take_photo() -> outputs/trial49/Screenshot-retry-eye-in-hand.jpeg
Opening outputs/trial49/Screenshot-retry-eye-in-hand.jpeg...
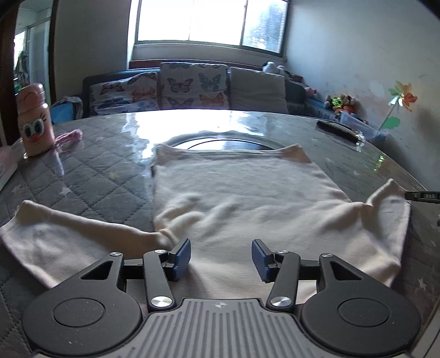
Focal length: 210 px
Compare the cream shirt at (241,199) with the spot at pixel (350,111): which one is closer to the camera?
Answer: cream shirt at (241,199)
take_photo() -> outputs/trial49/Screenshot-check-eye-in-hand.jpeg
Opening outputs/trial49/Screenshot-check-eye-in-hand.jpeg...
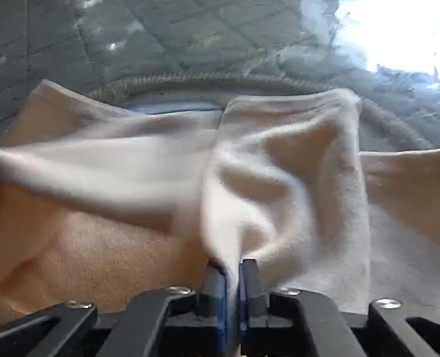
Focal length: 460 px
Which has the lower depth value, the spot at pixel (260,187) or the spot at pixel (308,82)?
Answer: spot at pixel (260,187)
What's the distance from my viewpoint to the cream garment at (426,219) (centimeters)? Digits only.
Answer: 18.5
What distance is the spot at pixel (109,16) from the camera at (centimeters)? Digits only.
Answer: 43.0
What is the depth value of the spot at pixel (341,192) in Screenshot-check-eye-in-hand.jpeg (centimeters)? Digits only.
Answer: 18.4
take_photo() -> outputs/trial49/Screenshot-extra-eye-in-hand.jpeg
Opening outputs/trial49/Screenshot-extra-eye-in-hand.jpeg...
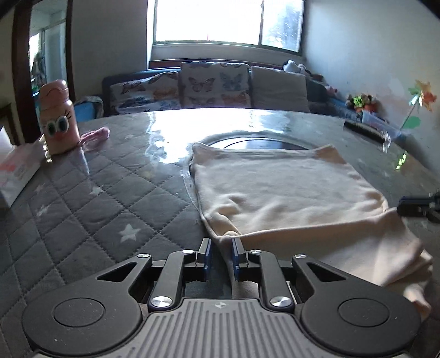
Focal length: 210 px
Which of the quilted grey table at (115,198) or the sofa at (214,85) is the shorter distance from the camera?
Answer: quilted grey table
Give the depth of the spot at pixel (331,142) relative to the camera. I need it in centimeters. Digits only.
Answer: 43.8
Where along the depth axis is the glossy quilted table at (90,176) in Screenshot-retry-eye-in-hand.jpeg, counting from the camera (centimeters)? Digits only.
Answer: 26.5
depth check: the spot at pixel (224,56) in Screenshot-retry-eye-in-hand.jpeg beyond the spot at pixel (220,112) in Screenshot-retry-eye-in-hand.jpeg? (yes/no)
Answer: yes
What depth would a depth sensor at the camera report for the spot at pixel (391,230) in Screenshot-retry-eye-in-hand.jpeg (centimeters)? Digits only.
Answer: 23.9
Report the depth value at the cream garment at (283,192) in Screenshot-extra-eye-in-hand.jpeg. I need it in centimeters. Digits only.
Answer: 26.3
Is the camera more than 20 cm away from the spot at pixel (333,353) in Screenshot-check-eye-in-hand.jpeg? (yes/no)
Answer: no
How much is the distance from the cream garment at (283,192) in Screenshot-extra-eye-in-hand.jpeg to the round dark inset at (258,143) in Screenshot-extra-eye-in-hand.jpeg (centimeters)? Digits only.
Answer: 15.9
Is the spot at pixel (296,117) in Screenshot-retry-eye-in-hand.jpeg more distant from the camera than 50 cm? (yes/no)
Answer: yes
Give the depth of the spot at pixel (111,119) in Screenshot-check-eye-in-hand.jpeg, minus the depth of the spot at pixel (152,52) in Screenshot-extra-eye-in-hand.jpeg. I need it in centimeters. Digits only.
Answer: -162.5
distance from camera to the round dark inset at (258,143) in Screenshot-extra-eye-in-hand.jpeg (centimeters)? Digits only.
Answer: 38.9
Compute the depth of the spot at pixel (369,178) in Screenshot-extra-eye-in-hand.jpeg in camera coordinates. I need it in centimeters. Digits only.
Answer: 32.2
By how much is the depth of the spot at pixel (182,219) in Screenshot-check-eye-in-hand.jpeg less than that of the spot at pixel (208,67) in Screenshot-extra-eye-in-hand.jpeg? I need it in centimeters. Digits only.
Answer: 134.8
